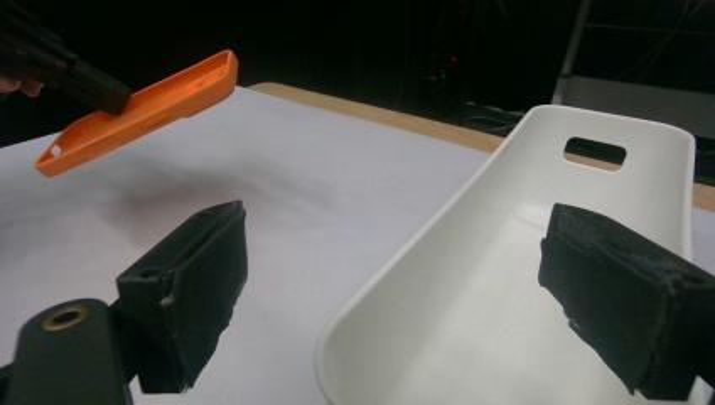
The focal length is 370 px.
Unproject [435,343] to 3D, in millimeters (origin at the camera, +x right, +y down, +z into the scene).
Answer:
(47, 84, 217)

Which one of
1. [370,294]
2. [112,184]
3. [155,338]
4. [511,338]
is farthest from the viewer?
[112,184]

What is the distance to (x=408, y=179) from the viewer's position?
37.7 cm

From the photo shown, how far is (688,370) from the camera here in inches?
2.45

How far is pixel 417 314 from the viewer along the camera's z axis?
186mm

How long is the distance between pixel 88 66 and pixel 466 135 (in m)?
0.431

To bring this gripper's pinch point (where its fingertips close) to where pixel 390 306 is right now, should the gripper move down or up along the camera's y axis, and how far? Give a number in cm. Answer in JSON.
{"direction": "down", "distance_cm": 3.7}

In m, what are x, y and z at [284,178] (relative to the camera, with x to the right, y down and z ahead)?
(-0.077, -0.025, 0.387)

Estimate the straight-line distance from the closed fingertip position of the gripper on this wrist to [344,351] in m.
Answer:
0.051

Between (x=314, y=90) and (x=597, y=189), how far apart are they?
1503mm

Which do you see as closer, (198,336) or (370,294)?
(198,336)

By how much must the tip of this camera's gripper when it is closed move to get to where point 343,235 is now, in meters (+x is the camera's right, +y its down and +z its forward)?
(-0.020, 0.022, 0.193)

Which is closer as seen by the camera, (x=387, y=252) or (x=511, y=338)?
(x=511, y=338)

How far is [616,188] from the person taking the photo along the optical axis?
0.914 feet

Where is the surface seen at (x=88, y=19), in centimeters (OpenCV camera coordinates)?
(-69.6, -47.2, 94.4)

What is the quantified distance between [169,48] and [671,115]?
71.42 inches

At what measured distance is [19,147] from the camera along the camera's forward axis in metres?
0.462

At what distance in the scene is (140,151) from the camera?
1.463 ft

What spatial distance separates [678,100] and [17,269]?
1853mm

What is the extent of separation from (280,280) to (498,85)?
2.166 m

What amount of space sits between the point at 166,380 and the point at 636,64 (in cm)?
198.8

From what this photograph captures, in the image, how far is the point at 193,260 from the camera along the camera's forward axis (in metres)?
0.066

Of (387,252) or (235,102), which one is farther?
(235,102)

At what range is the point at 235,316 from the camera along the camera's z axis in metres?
0.241

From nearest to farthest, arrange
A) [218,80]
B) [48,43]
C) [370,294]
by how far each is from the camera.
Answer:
[370,294], [218,80], [48,43]

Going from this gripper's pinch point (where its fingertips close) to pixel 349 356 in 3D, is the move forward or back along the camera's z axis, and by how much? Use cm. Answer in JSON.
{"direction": "forward", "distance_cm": 2.1}

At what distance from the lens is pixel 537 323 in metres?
0.227
